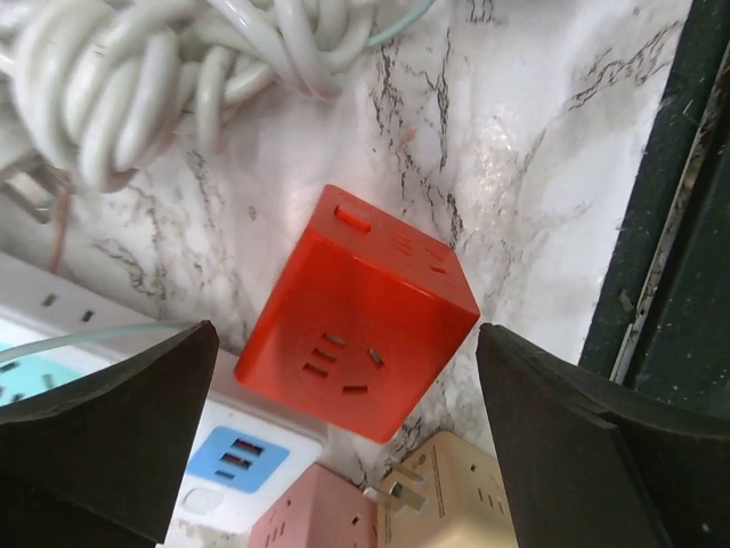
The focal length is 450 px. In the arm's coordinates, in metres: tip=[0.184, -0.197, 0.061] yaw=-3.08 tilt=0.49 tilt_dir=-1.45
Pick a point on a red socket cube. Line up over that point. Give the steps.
Red socket cube: at (371, 308)
Spot straight below the gripper: (348, 335)
Offset right in the image ≈ 0.008 m
Offset up in the image ≈ 0.017 m
Image right, in the arm's axes = (cos(yaw), sin(yaw)) = (cos(-3.08), sin(-3.08)) = (-0.998, -0.062)
Image up, in the arm's axes = (-sin(yaw), cos(yaw)) = (0.062, -0.998)
Move = offset right × image right + offset up × image up = 0.008 × (-0.998, -0.062) + 0.017 × (0.062, -0.998) = (-0.007, -0.017) m
Goal = tip + move = (0.184, -0.197) + (-0.007, -0.017) = (0.177, -0.214) m
Distance to move = √((-0.007)² + (-0.017)²) = 0.018 m
Lined up before the move (within 0.02 m)? 0.018 < 0.02, so yes
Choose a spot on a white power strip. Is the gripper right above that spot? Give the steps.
White power strip: at (254, 444)
Spot straight below the gripper: (348, 335)
Offset right in the image ≈ -0.042 m
Offset up in the image ≈ -0.060 m
Image right, in the arm's axes = (cos(yaw), sin(yaw)) = (cos(-3.08), sin(-3.08)) = (-0.998, -0.062)
Image up, in the arm's axes = (-sin(yaw), cos(yaw)) = (0.062, -0.998)
Move = offset right × image right + offset up × image up = -0.042 × (-0.998, -0.062) + (-0.060) × (0.062, -0.998) = (0.038, 0.062) m
Goal = tip + move = (0.184, -0.197) + (0.038, 0.062) = (0.222, -0.135) m
Distance to move = √(0.038² + 0.062²) = 0.073 m
Lined up (within 0.02 m)? 0.073 ≥ 0.02, so no
